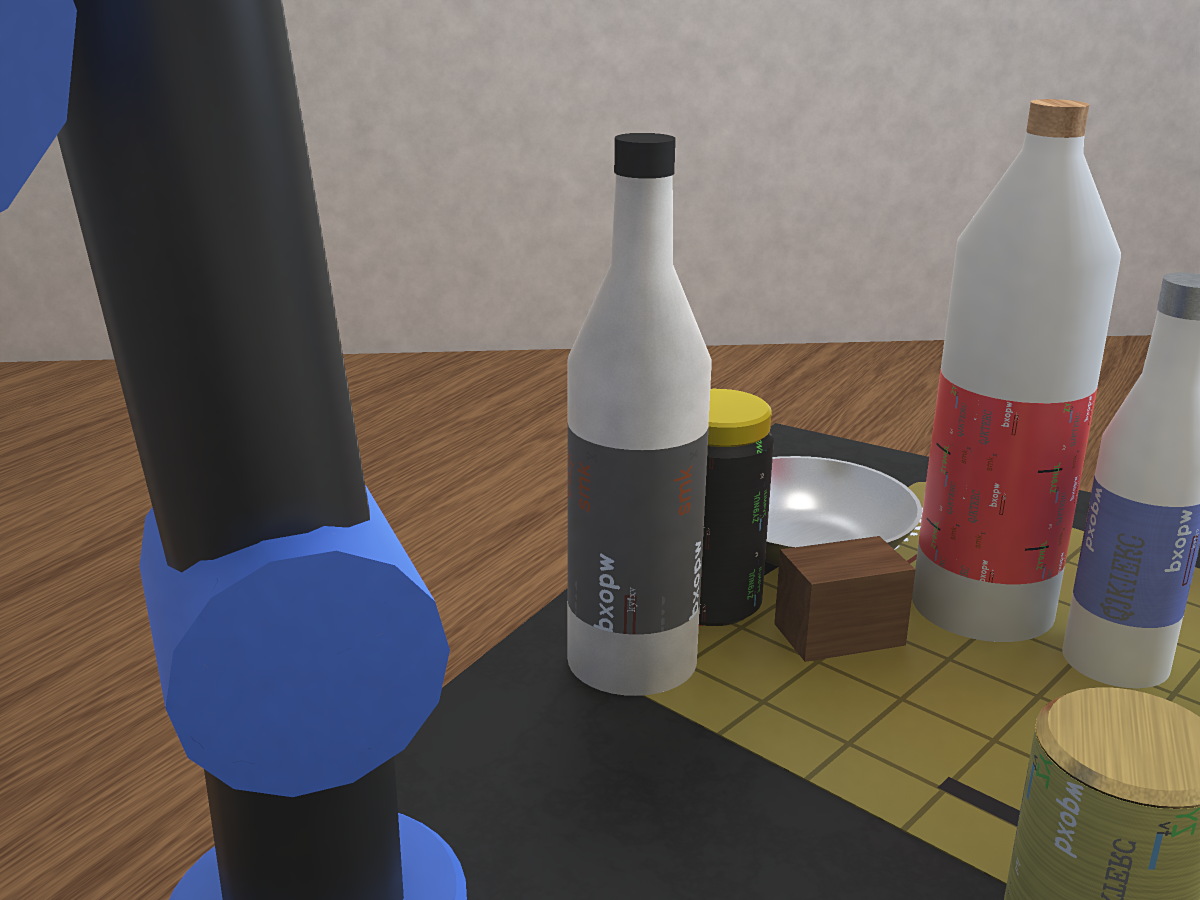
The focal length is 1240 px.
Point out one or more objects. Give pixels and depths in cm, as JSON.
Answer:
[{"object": "bottle", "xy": [1017, 389], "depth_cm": 68.9}]

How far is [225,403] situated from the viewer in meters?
0.38

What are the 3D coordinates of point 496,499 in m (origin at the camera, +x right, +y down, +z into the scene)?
(-0.224, 0.107, 2.686)

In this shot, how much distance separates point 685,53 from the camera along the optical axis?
10.881 feet

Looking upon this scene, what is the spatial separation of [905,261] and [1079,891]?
329.2 centimetres

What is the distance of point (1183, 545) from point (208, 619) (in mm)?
523

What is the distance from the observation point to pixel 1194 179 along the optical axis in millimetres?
3606

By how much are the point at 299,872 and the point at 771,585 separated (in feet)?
1.39

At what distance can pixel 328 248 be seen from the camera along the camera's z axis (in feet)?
11.24

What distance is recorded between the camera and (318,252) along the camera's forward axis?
391 millimetres

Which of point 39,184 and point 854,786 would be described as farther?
point 39,184

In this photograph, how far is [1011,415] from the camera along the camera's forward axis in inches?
27.36

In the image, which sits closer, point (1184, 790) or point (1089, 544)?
point (1184, 790)

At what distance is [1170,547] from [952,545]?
0.12 m

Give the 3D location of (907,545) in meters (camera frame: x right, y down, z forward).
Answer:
(0.214, 0.067, 0.865)

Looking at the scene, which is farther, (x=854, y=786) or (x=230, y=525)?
(x=854, y=786)

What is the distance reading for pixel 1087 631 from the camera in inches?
27.99

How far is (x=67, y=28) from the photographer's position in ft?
0.77
